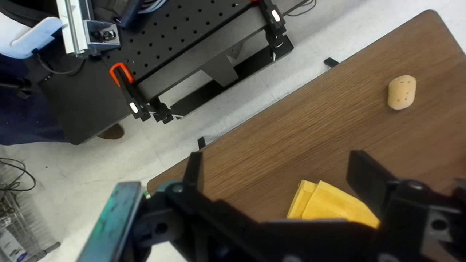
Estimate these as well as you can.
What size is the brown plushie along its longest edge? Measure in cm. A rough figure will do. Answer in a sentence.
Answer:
Tip to tip, the brown plushie measures about 6 cm.
